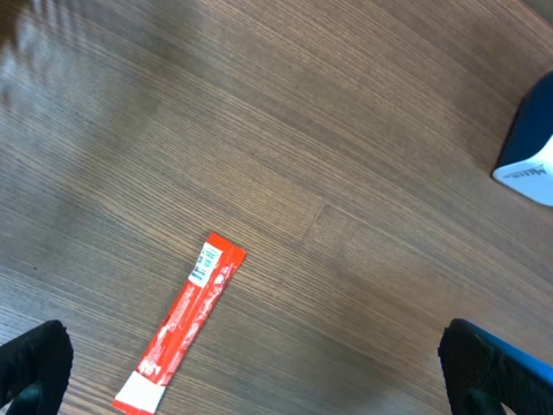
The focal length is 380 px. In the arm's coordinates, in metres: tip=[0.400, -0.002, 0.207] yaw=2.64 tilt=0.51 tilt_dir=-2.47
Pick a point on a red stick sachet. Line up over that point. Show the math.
Red stick sachet: pixel (222, 255)
Where the gripper would land: (199, 251)
Gap right in the picture ≈ 0.020 m
Gap up in the picture ≈ -0.003 m
Picture right, in the arm's axes = (cos(yaw), sin(yaw)) = (cos(2.64), sin(2.64)) = (-0.877, 0.481)
Picture up, in the arm's axes = (-sin(yaw), cos(yaw)) = (-0.481, -0.877)
Move = gap right · picture right + gap up · picture up = 0.020 · (-0.877, 0.481) + (-0.003) · (-0.481, -0.877) = (-0.016, 0.012) m
Target = tip + move = (0.400, -0.002) + (-0.016, 0.012) = (0.384, 0.010) m
Distance to move = √((-0.016)² + 0.012²) = 0.02000 m
Already lined up (within 0.02 m)? 0.02000 ≥ 0.02, so no
